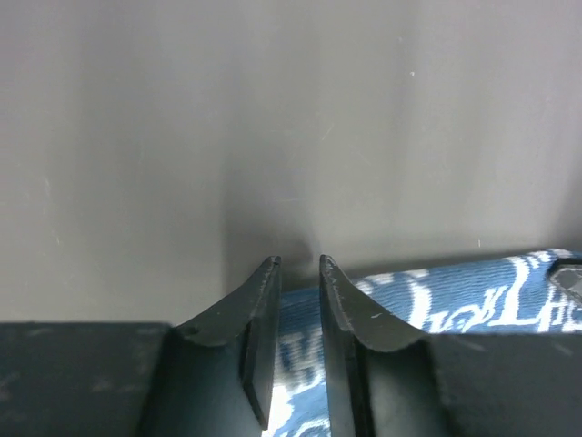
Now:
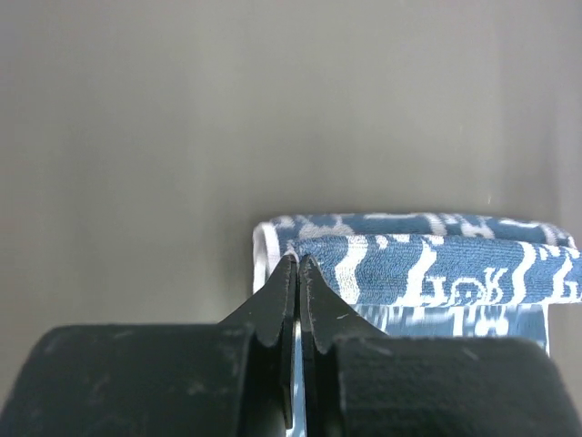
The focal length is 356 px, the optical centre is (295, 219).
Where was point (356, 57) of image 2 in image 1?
[330, 186]
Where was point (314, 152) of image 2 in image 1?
hidden
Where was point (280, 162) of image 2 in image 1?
hidden
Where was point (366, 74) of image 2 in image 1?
[343, 207]
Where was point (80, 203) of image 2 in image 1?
out of view
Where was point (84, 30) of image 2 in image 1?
out of view
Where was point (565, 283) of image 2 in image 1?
out of view
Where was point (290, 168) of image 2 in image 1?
hidden
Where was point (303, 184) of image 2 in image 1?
hidden
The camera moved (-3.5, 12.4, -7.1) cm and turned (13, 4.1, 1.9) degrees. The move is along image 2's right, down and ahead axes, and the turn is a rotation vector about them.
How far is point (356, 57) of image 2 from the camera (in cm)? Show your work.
In image 1: (330, 186)
Lens distortion: small
Corrected for the turn = (330, 186) rotated by (-13, -4.1, -1.9) degrees = (305, 266)
Shift in y = 266 - 57 = 209 px
Pixels from centre = 266 - 219 = 47 px
Depth = (focal length * move down - pixels from centre * move ahead) / shift = (356 * 12.4 - 47 * (-7.1)) / 209 = (4414.4 - (-333.7)) / 209 = 4748.1 / 209 = 22.7 cm
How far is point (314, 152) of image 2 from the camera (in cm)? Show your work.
In image 1: hidden, so can't triangulate
Depth ~ 21.1 cm
